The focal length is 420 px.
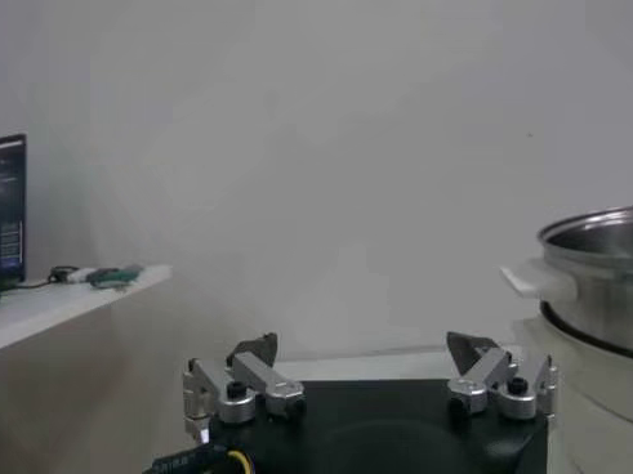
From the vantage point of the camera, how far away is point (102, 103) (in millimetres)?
756

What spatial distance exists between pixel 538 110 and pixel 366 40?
27.5cm

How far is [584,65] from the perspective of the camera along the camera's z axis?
1.891ft

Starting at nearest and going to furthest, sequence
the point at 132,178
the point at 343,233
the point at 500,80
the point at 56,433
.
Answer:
1. the point at 500,80
2. the point at 343,233
3. the point at 132,178
4. the point at 56,433

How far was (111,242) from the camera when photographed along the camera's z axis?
805mm

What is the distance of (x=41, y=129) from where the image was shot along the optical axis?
791mm

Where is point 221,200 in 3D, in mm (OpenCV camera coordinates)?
(-163, -63, 742)

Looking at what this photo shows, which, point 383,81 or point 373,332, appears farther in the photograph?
point 373,332

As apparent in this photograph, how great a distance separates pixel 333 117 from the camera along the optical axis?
0.673m

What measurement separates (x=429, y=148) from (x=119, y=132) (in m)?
0.533

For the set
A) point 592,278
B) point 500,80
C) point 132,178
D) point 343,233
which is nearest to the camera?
point 592,278

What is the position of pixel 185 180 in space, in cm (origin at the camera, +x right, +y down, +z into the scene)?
(-22.7, -9.7, 75.0)

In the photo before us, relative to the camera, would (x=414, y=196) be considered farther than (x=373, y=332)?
No

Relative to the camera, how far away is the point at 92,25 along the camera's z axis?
0.732m

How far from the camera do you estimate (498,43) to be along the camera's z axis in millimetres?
598

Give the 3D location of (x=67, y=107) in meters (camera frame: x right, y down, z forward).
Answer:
(-0.439, -0.229, 0.772)

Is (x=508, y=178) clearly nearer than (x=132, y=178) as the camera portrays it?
Yes

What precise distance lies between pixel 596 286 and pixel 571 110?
401mm

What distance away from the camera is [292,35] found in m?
0.665

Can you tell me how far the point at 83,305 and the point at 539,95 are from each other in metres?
0.668

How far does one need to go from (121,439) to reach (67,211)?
479mm

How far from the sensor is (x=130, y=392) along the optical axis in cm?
86.5

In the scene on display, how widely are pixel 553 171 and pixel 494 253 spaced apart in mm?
149
